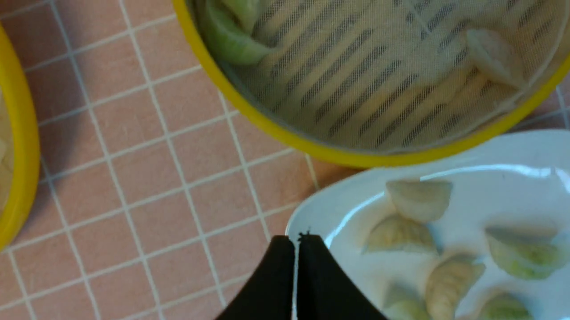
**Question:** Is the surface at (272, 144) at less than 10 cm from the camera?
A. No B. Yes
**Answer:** A

